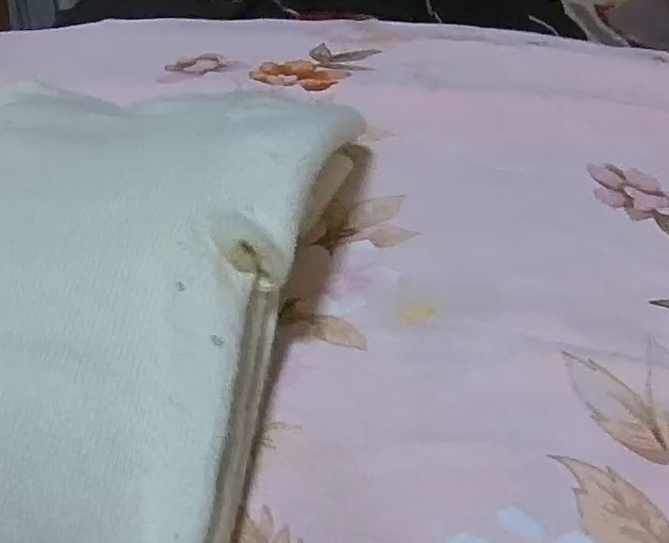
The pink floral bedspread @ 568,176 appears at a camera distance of 302 mm.
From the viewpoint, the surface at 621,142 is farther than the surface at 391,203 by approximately 56 mm.
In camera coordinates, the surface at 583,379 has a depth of 199 mm.
